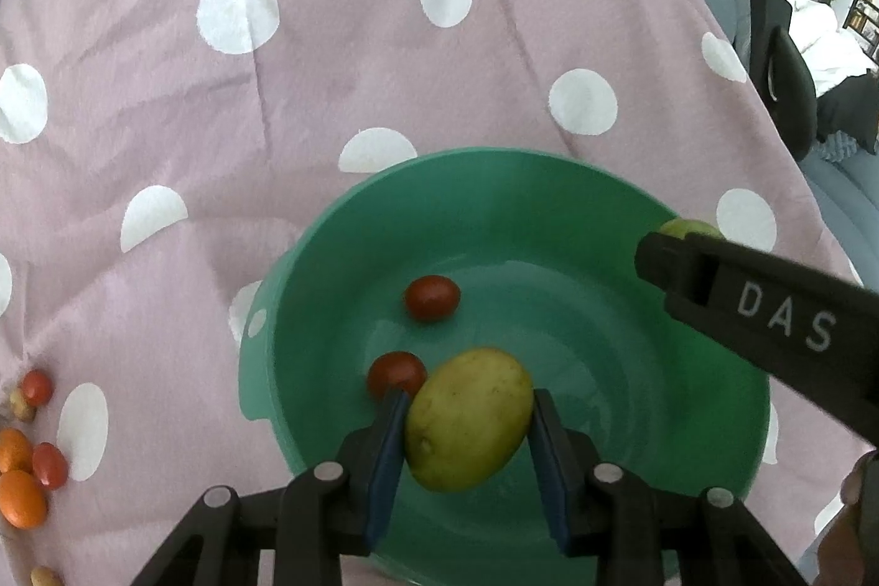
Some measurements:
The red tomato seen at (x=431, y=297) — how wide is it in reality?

30 millimeters

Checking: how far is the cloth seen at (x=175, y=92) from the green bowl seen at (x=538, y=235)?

280 millimeters

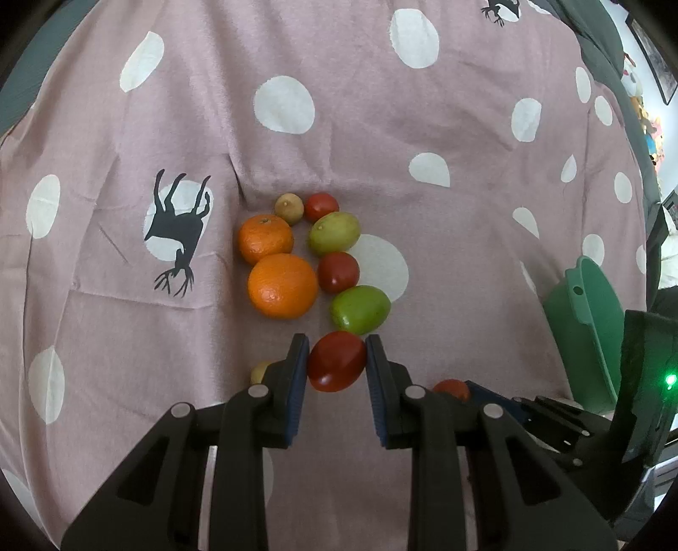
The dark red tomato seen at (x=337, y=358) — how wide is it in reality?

23 millimeters

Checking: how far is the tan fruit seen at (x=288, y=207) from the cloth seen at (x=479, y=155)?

267 millimeters

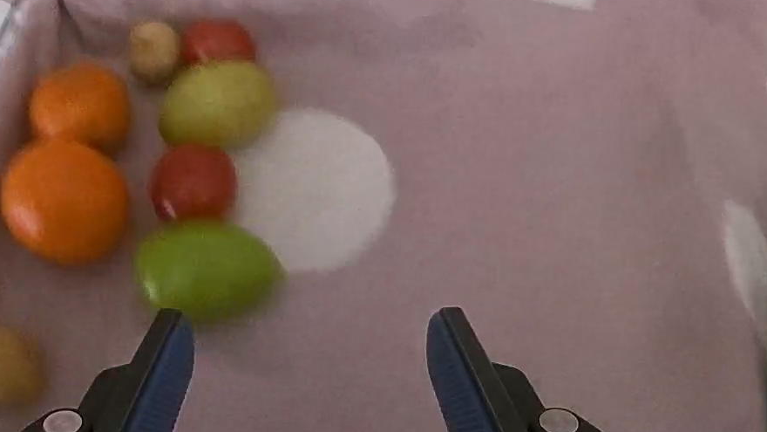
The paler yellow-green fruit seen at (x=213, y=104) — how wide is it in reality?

42 millimeters

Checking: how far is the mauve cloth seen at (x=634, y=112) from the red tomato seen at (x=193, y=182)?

173 millimeters

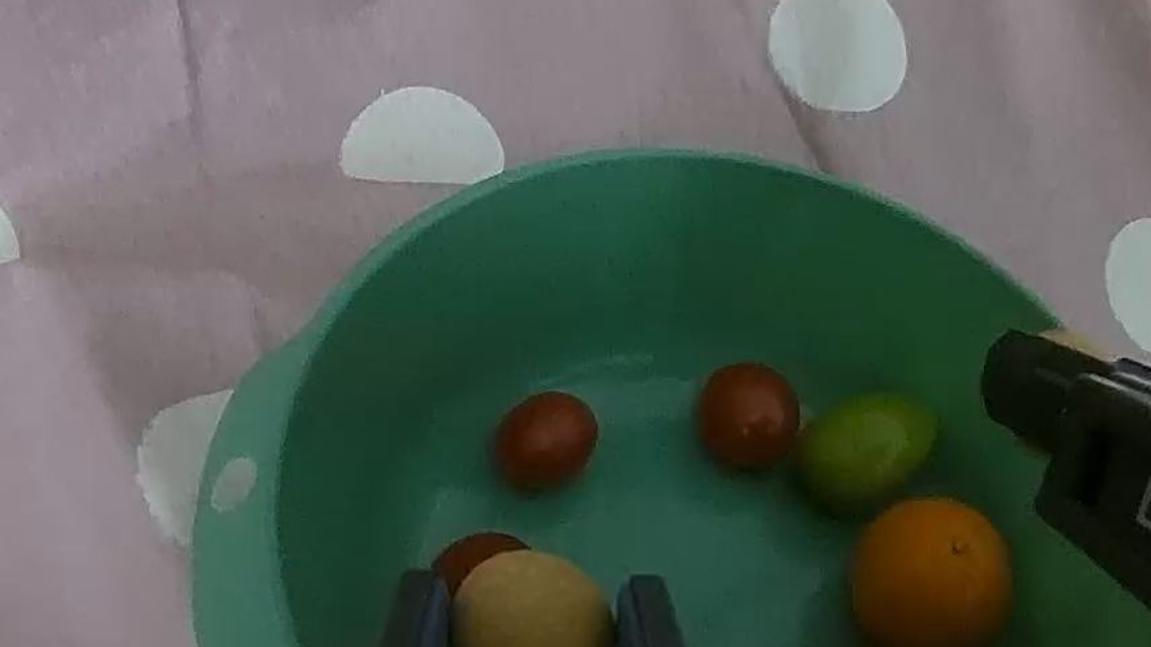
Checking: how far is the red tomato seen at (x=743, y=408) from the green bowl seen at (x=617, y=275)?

51 millimeters

